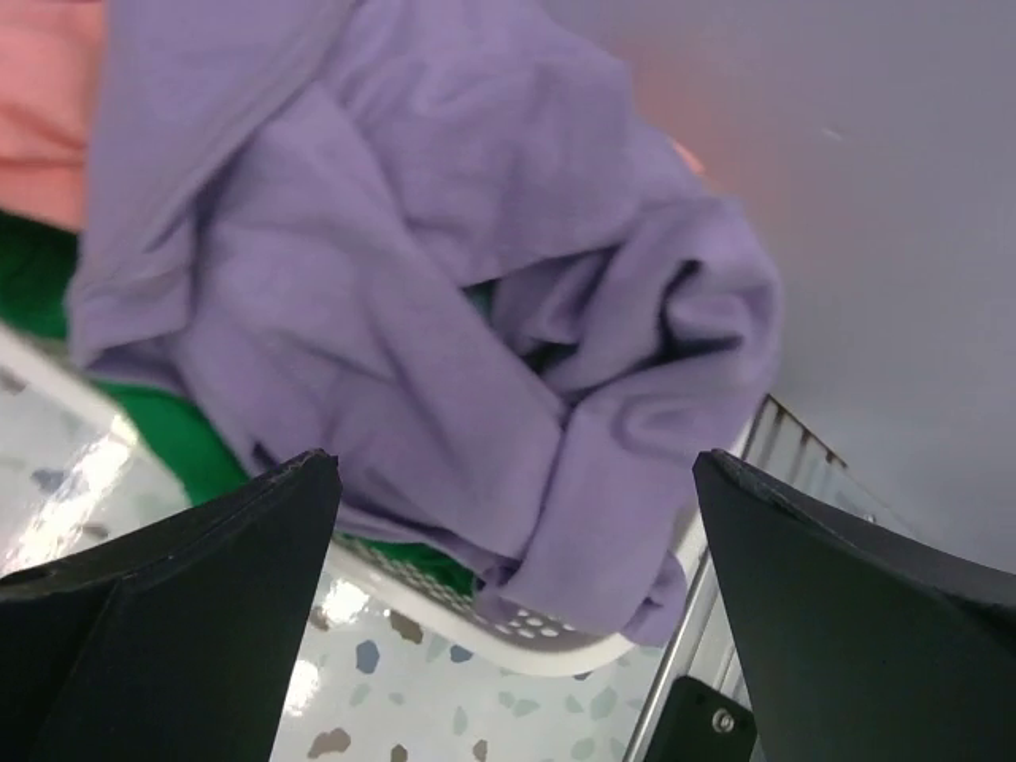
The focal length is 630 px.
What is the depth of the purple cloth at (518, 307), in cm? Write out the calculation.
Real size ≈ 20.7 cm
Endpoints: (88, 224), (775, 358)
Apparent size = √((775 - 88)² + (358 - 224)²) = 700 px
Depth = focal length × real size / apparent size = 630 × 20.7 / 700 = 18.6 cm
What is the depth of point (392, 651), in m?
0.313
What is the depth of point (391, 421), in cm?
20.3
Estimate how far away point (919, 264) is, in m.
0.292
